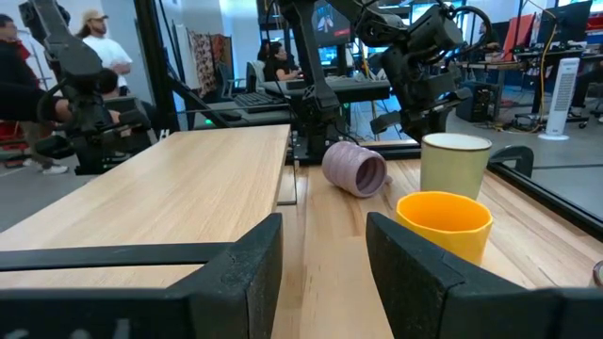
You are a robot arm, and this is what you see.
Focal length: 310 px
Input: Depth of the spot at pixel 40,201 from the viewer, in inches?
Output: 98.9 in
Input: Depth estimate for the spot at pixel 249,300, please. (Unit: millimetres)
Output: 62 mm
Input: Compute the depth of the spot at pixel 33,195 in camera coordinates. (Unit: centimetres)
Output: 263.6 cm
